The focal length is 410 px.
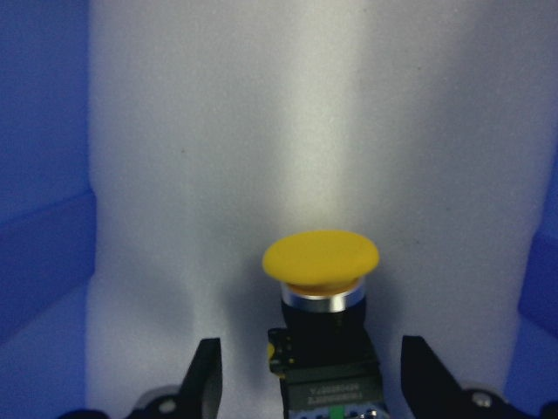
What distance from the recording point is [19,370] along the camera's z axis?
0.387ft

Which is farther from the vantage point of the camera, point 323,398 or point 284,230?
point 284,230

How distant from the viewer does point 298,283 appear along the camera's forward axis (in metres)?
0.133

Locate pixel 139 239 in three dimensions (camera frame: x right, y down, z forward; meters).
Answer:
(-0.055, 0.012, 0.156)

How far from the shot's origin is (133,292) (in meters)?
0.160

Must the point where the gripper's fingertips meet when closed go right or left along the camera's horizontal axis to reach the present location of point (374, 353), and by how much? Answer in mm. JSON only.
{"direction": "right", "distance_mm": 20}

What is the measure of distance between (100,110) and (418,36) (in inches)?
4.60

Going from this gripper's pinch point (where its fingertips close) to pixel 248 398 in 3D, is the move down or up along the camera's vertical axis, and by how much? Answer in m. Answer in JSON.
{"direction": "down", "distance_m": 0.022}

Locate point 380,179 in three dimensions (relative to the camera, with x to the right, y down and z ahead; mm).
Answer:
(38, -11, 155)

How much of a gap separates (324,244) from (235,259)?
0.120ft

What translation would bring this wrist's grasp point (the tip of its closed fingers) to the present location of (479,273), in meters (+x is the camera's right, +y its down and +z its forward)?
(0.068, -0.032, 0.003)

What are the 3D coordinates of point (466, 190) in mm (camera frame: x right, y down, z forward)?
(72, -7, 156)

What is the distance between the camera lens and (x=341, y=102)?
149 millimetres

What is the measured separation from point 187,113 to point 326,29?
2.29 inches

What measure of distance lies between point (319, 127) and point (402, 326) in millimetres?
87

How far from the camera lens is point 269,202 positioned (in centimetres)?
15.5

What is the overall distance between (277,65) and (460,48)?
66 mm

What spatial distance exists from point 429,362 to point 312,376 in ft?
0.124

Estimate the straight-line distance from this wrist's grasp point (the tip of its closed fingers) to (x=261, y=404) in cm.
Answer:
3.4

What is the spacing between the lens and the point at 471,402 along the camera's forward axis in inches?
4.12

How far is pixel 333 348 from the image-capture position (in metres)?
0.138

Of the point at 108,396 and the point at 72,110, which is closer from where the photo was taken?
the point at 72,110

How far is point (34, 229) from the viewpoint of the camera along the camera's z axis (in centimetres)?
11.6

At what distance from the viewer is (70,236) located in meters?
0.136
